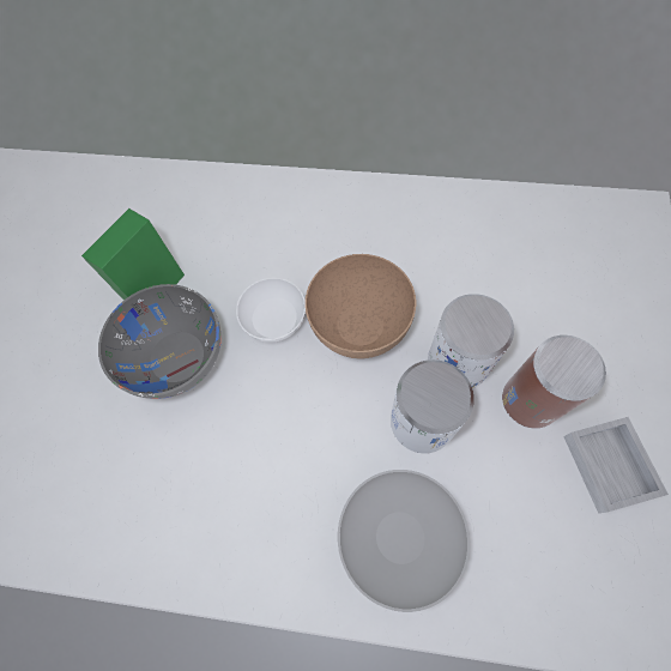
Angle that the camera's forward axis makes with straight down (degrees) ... 24
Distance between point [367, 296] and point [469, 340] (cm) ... 17.4
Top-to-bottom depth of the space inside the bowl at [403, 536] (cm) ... 3.7
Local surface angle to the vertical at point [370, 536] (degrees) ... 60
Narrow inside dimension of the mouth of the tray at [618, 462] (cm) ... 5.4
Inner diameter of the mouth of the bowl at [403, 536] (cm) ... 12.5
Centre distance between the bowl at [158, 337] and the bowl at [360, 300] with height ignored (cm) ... 23.2
